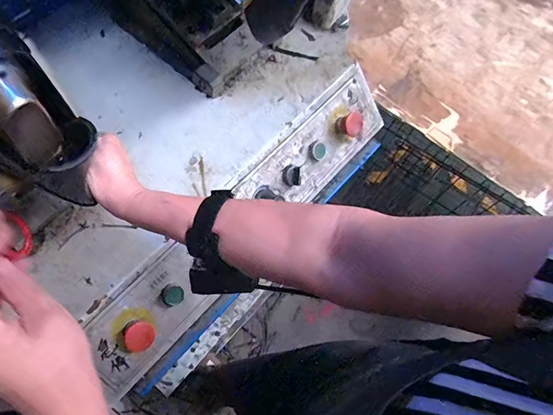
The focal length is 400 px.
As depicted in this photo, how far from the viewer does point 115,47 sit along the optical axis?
26.23 inches

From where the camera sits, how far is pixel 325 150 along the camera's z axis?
0.680m

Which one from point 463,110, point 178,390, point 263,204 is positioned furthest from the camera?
point 178,390

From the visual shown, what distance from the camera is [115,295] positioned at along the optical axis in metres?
0.504

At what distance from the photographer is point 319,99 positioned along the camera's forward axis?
0.675 m

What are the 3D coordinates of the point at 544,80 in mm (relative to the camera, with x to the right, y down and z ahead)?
(630, -298, 1062)

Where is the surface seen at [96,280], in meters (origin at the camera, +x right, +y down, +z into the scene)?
(-0.237, 0.097, 0.503)

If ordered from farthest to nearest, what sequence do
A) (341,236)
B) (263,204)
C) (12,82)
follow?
(263,204), (341,236), (12,82)

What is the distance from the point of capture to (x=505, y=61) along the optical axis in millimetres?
1105

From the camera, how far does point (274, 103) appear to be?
0.658m

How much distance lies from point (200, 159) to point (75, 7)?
1.117ft

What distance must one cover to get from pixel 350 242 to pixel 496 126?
2.627 feet

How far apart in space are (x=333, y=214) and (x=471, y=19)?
104.9 cm

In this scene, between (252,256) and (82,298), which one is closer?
(252,256)

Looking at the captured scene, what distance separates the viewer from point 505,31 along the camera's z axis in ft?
3.801

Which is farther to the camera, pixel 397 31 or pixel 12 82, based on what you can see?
pixel 397 31

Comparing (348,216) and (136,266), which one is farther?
(136,266)

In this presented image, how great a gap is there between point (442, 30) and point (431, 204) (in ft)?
1.466

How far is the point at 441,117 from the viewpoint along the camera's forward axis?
0.957 m

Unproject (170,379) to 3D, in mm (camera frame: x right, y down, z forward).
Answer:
(-289, 468, 1048)

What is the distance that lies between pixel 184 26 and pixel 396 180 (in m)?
0.724

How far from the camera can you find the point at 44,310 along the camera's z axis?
0.751 ft

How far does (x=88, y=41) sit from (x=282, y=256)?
0.557 m
